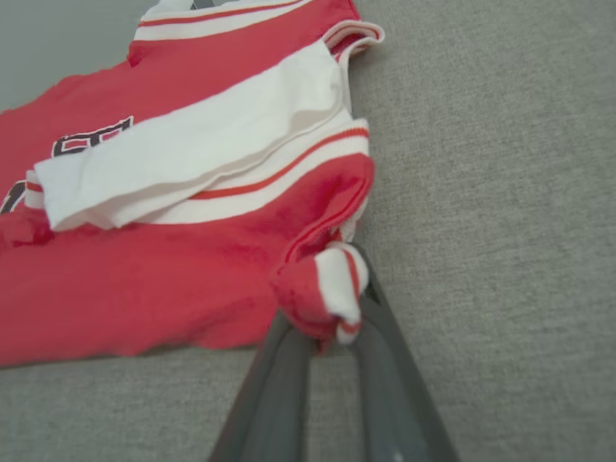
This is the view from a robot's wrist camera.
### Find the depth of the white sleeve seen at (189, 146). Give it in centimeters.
13.7

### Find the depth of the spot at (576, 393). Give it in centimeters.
7.9

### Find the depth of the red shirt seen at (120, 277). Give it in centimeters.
13.2

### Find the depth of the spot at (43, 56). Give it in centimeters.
63.7

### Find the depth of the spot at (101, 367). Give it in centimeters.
12.7

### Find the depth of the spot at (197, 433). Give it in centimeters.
10.5

